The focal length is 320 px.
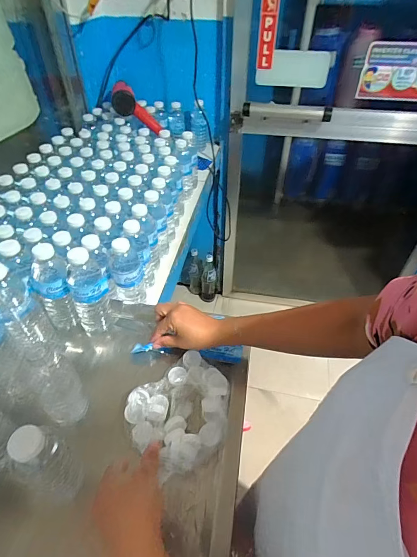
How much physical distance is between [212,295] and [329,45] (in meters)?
1.449

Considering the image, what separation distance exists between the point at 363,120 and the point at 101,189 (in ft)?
2.982

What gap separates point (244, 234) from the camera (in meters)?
2.035

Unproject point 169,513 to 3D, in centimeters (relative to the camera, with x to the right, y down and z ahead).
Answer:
(-5.1, 30.4, 42.1)

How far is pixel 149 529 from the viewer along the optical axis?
29.4 centimetres

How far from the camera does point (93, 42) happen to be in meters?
1.032

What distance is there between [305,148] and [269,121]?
949 mm

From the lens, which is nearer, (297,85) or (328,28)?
(297,85)

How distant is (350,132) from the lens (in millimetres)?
1122

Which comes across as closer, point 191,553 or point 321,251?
point 191,553

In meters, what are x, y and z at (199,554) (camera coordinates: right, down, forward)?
(-0.011, 0.333, 0.391)

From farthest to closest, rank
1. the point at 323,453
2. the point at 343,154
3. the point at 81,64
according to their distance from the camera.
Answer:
1. the point at 343,154
2. the point at 81,64
3. the point at 323,453

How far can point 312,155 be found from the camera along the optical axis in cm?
201.3

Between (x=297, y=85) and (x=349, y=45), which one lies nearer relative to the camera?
(x=297, y=85)

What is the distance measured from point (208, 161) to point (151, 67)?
348mm

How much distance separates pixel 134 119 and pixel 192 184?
0.291 meters

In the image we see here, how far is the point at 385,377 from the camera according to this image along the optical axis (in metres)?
0.262

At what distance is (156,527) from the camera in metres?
0.297

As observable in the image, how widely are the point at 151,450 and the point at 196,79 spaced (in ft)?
3.701

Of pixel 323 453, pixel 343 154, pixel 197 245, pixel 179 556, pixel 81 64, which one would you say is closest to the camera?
pixel 323 453

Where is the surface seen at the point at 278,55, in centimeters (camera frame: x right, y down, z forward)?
(21.7, -68.7, 100.3)

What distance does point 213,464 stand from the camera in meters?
0.460

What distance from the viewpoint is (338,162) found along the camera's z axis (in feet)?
6.782
